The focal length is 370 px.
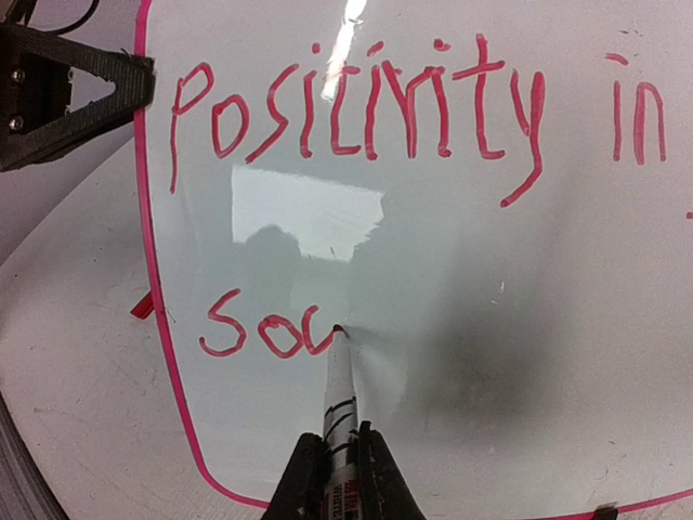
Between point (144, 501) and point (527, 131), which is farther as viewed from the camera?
point (144, 501)

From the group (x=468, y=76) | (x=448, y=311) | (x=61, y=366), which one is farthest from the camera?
(x=61, y=366)

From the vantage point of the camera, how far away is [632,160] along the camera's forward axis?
0.10m

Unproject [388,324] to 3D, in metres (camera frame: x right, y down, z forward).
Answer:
(0.018, 0.023, 0.134)

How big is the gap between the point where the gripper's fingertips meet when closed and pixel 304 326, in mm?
56

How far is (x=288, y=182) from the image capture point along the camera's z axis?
0.13 m

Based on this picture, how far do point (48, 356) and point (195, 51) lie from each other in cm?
36.0

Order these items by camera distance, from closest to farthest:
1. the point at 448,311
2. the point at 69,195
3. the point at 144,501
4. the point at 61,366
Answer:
the point at 448,311 < the point at 144,501 < the point at 61,366 < the point at 69,195

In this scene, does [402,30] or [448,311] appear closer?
[402,30]

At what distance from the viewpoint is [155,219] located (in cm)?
14.4

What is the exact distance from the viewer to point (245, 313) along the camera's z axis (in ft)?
0.47

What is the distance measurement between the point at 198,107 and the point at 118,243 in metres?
0.34

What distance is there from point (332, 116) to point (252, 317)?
82 mm

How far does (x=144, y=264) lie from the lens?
1.189 ft

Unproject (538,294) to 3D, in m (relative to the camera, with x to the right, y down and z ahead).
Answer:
(0.071, 0.012, 0.120)

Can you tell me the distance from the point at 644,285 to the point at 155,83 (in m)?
0.21

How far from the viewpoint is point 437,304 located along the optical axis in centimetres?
12.9

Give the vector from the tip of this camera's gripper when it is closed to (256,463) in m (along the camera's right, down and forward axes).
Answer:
(-0.044, 0.051, 0.072)

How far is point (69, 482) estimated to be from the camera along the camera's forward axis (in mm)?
215

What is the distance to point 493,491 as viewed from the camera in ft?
0.47

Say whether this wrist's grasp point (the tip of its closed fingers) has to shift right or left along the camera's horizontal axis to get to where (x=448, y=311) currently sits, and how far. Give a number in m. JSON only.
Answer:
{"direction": "right", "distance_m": 0.037}

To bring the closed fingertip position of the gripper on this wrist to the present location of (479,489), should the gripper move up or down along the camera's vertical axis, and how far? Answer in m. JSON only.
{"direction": "down", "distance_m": 0.058}

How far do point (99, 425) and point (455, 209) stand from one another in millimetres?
315

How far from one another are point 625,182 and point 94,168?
725 millimetres

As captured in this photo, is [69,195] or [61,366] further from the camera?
[69,195]

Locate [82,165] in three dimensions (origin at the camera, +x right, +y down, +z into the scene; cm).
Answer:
(-45.4, -16.8, 53.9)

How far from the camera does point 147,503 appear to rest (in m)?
0.20
